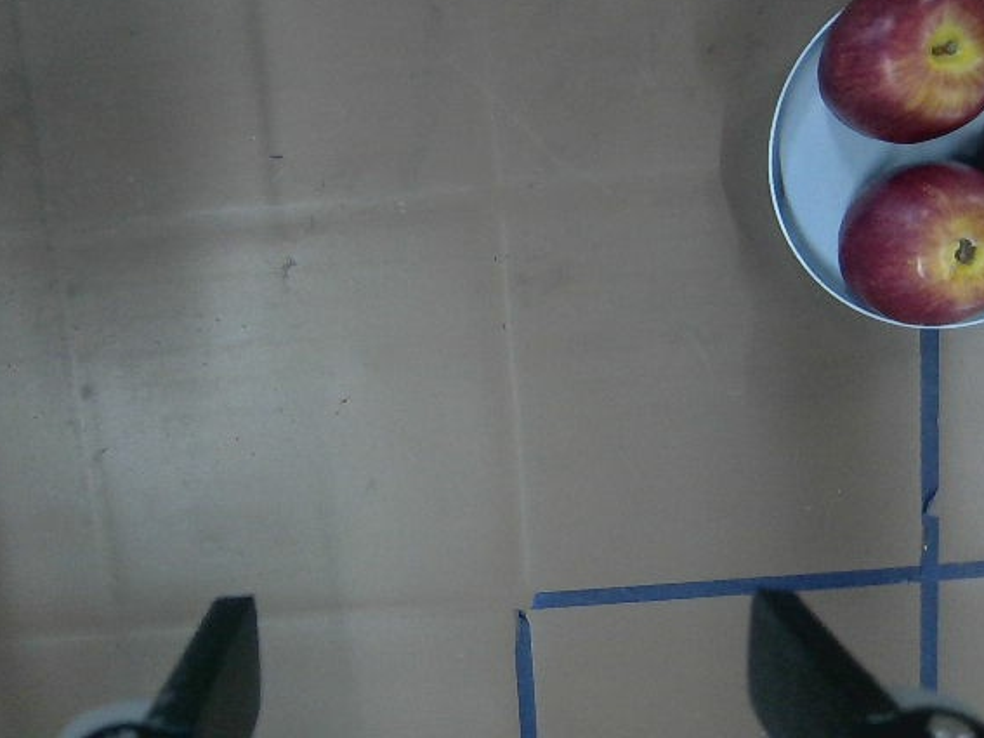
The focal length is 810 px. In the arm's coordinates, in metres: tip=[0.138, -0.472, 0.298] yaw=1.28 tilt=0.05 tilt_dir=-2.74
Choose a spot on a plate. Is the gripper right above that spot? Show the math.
Plate: pixel (823, 164)
Spot straight below the gripper: (481, 389)
Gap right in the image ~ 0.184 m
Gap up in the image ~ 0.121 m
Image right, in the arm's axes = (cos(yaw), sin(yaw)) = (cos(1.28), sin(1.28)) = (0.287, 0.958)
Image up, in the arm's axes = (-sin(yaw), cos(yaw)) = (-0.958, 0.287)
Move = gap right * image right + gap up * image up = 0.184 * (0.287, 0.958) + 0.121 * (-0.958, 0.287) = (-0.063, 0.211) m
Target = tip + move = (0.138, -0.472) + (-0.063, 0.211) = (0.075, -0.261) m
Distance to move = sqrt((-0.063)**2 + 0.211**2) = 0.220 m
Lined up (within 0.02 m)? 0.220 >= 0.02, so no
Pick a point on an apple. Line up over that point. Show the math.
Apple: pixel (905, 70)
Spot straight below the gripper: (481, 389)
Gap right in the image ~ 0.192 m
Gap up in the image ~ 0.154 m
Image right, in the arm's axes = (cos(yaw), sin(yaw)) = (cos(1.28), sin(1.28)) = (0.287, 0.958)
Image up, in the arm's axes = (-sin(yaw), cos(yaw)) = (-0.958, 0.287)
Move = gap right * image right + gap up * image up = 0.192 * (0.287, 0.958) + 0.154 * (-0.958, 0.287) = (-0.092, 0.228) m
Target = tip + move = (0.138, -0.472) + (-0.092, 0.228) = (0.046, -0.244) m
Distance to move = sqrt((-0.092)**2 + 0.228**2) = 0.246 m
Lined up before moving (within 0.02 m)? 0.246 >= 0.02, so no
